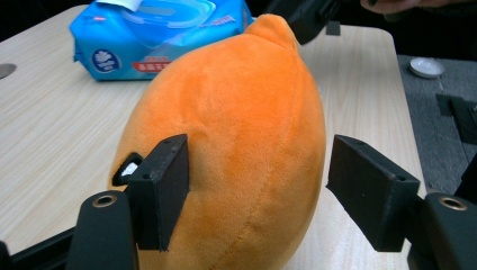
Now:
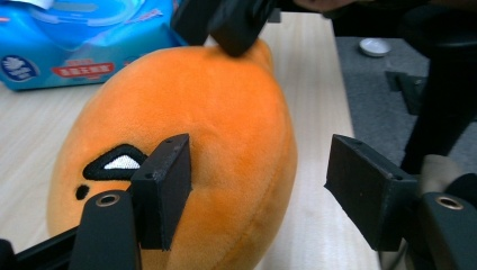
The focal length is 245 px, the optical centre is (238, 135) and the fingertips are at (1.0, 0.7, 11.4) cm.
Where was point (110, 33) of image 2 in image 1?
[187, 34]
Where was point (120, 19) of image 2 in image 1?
[195, 23]
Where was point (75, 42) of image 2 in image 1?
[156, 41]
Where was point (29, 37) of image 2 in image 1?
[119, 35]
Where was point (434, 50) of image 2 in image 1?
out of view
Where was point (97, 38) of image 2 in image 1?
[175, 39]
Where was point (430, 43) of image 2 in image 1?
out of view
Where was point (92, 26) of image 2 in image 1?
[171, 28]
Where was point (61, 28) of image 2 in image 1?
[145, 28]
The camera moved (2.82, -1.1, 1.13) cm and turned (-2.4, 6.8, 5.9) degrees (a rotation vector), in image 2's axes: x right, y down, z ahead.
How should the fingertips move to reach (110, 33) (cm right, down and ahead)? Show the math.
Same point in image 1: (187, 34)
Lens distortion: small
With the camera's turn undone = (187, 34) rotated by (2.4, -6.8, -5.9) degrees = (143, 26)
Disparity in x = 143 − 110 = 33 px
Pixels from centre = 143 − 238 = -95 px
Depth = (focal length × move right − pixels from centre × move ahead) / disparity = (245 × 2.82 − (-95) × 1.13) / 33 = (690.9 − (-107.35)) / 33 = 798.25 / 33 = 24.2 cm
Right of the camera = (x − centre x) × depth / focal length = (110 − 238) × 24.2 / 245 = -12.6 cm
Down from the camera = (y − centre y) × depth / focal length = (33 − 135) × 24.2 / 245 = -10.1 cm
Offset = (right, down, depth) − fingertips = (-12.6, -10.1, 24.2) − (1.0, 0.7, 11.4) = (-13.6, -10.8, 12.8) cm
If I closed now, would that point be between the fingertips? no
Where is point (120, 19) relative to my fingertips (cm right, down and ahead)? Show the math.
Same point in image 1: (195, 23)
Lens distortion: small
With the camera's turn undone = (195, 23) rotated by (2.4, -6.8, -5.9) degrees = (150, 13)
Disparity in x = 150 − 120 = 30 px
Pixels from centre = 150 − 238 = -88 px
Depth = (focal length × move right − pixels from centre × move ahead) / disparity = (245 × 2.82 − (-88) × 1.13) / 30 = (690.9 − (-99.44)) / 30 = 790.34 / 30 = 26.3 cm
Right of the camera = (x − centre x) × depth / focal length = (120 − 238) × 26.3 / 245 = -12.7 cm
Down from the camera = (y − centre y) × depth / focal length = (19 − 135) × 26.3 / 245 = -12.5 cm
Offset = (right, down, depth) − fingertips = (-12.7, -12.5, 26.3) − (1.0, 0.7, 11.4) = (-13.7, -13.2, 14.9) cm
If I closed now, would that point be between the fingertips? no
